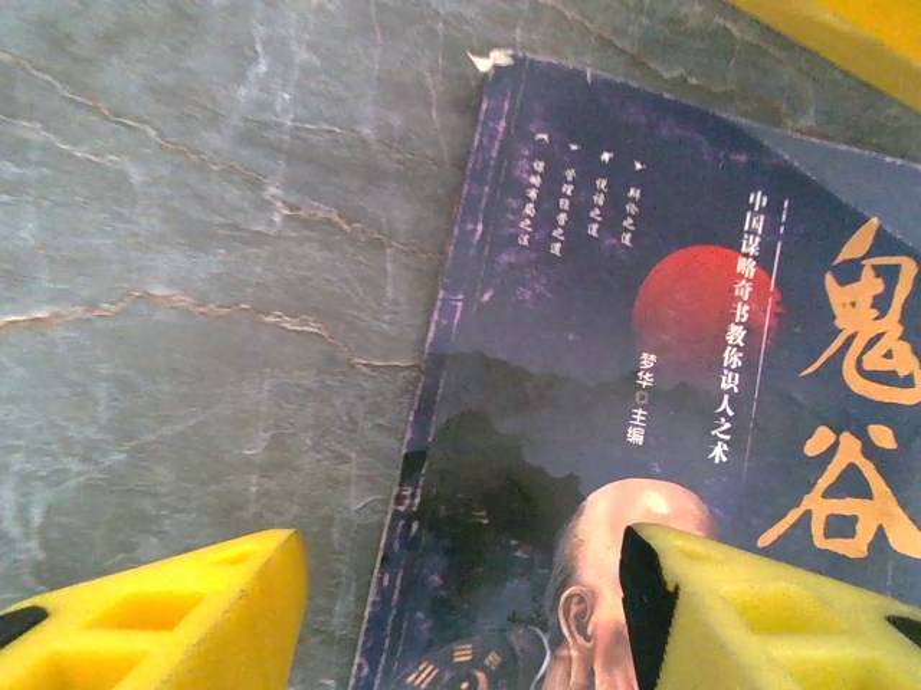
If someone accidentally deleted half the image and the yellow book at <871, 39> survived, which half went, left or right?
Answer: left
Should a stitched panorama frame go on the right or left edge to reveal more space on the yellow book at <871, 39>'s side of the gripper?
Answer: right
